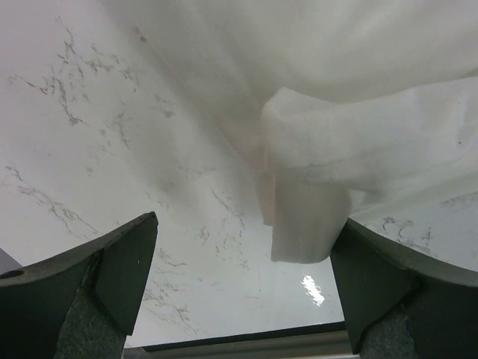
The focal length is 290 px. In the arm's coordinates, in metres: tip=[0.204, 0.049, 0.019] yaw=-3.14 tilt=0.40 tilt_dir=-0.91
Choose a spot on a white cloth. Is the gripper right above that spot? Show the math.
White cloth: at (372, 121)
Spot straight below the gripper: (245, 204)
Offset right in the picture ≈ 0.052 m
Offset up in the picture ≈ 0.055 m
Picture right, in the arm's axes = (cos(yaw), sin(yaw)) = (cos(-3.14), sin(-3.14)) = (-1.000, -0.002)
Picture up, in the arm's axes = (-sin(yaw), cos(yaw)) = (0.002, -1.000)
Move = offset right × picture right + offset up × picture up = 0.052 × (-1.000, -0.002) + 0.055 × (0.002, -1.000) = (-0.052, -0.055) m
New position = tip + move = (0.204, 0.049) + (-0.052, -0.055) = (0.152, -0.006) m
Length of the move = √((-0.052)² + (-0.055)²) = 0.076 m
Lined up (within 0.02 m)? 0.076 ≥ 0.02, so no
